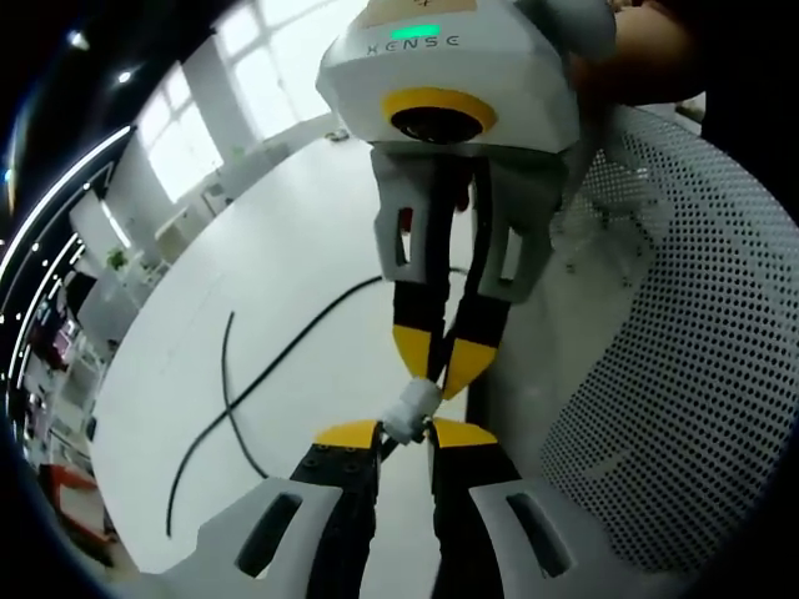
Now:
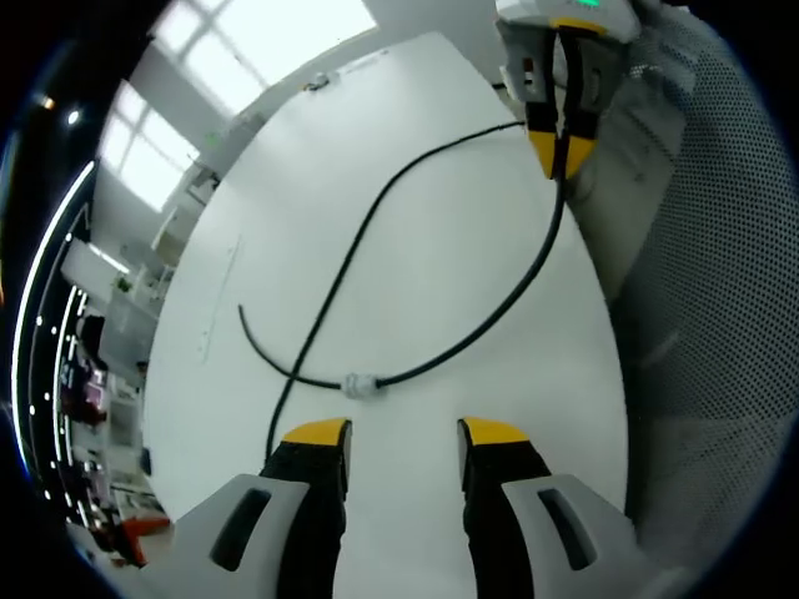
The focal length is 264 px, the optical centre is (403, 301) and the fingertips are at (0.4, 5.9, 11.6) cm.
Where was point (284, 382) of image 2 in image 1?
[220, 411]
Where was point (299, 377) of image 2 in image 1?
[229, 413]
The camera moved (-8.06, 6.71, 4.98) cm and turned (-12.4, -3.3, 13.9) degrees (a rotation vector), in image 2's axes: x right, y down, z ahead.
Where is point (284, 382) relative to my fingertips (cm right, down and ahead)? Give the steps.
In image 1: (220, 411)
Lens distortion: too large to triangulate
Depth ≈ 26.7 cm
Right of the camera ≈ -13.5 cm
Down from the camera ≈ 9.1 cm
Offset = (right, down, depth) - fingertips = (-13.5, 9.1, 26.7) - (0.4, 5.9, 11.6) = (-13.9, 3.2, 15.1) cm
Between the fingers? no
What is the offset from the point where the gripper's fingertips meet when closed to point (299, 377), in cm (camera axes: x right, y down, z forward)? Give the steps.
In image 1: (229, 413)
Lens distortion: too large to triangulate
Depth ≈ 25.6 cm
Right of the camera ≈ -11.0 cm
Down from the camera ≈ 8.0 cm
Offset = (right, down, depth) - fingertips = (-11.0, 8.0, 25.6) - (0.4, 5.9, 11.6) = (-11.4, 2.1, 14.0) cm
Between the fingers? no
